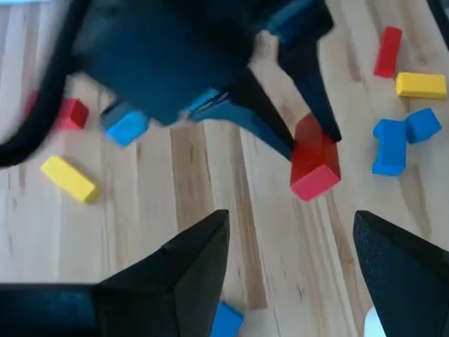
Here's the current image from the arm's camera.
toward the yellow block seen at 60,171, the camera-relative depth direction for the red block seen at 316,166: farther
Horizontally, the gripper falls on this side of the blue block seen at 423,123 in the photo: left
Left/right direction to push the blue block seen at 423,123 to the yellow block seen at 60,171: left.
